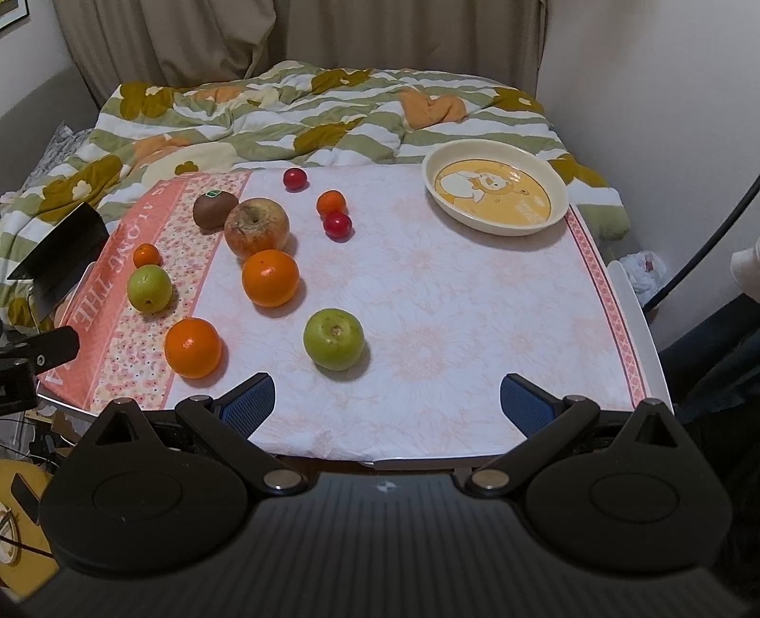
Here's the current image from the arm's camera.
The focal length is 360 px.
How far does the camera sit from the small orange fruit at column 331, row 200 (centimeters)? A rough figure will do. Number only.
41
What's the green apple at column 333, row 335's width (centimeters)? A rough figure will do. Number only.
5
